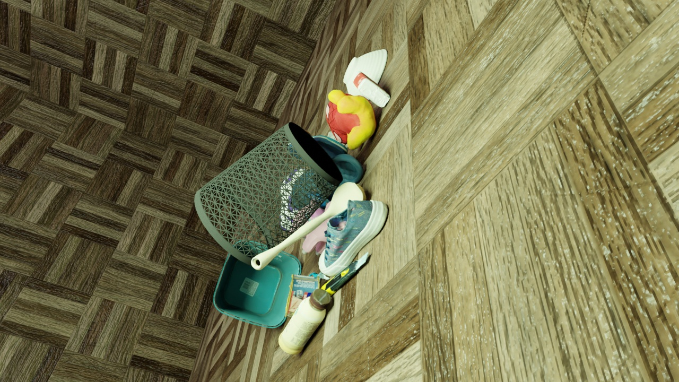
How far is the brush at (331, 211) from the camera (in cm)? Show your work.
Edge pixels: (250, 262), (361, 187)
Real size across the view ≈ 26.7 cm
Apparent size = √((361 − 250)² + (262 − 187)²) = 134 px
Focal length ≈ 490 px
Distance = focal length × real size ÷ apparent size = 490 × 26.7 ÷ 134 = 97.6 cm
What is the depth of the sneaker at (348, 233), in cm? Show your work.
Edge pixels: (384, 203), (321, 272)
Real size across the view ≈ 18.1 cm
Apparent size = √((384 − 321)² + (272 − 203)²) = 93 px
Distance = focal length × real size ÷ apparent size = 490 × 18.1 ÷ 93 = 95.4 cm
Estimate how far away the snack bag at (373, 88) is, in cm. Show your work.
Edge pixels: (354, 78), (387, 103)
Real size across the view ≈ 9.9 cm
Apparent size = √((387 − 354)² + (103 − 78)²) = 41 px
Distance = focal length × real size ÷ apparent size = 490 × 9.9 ÷ 41 = 118.3 cm
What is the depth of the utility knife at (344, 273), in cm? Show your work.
Edge pixels: (326, 291), (368, 252)
Real size across the view ≈ 11.0 cm
Apparent size = √((368 − 326)² + (291 − 252)²) = 57 px
Distance = focal length × real size ÷ apparent size = 490 × 11.0 ÷ 57 = 94.6 cm
